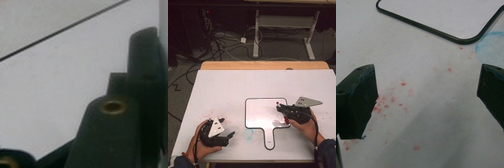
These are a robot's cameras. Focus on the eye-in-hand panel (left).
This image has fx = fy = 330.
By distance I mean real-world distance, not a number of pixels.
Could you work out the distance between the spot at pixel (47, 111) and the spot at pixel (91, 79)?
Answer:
About 3.3cm.
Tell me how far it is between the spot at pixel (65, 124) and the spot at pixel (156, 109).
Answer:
It's about 12.1cm.
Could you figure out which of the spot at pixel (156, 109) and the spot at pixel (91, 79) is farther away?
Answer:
The more distant is the spot at pixel (91, 79).
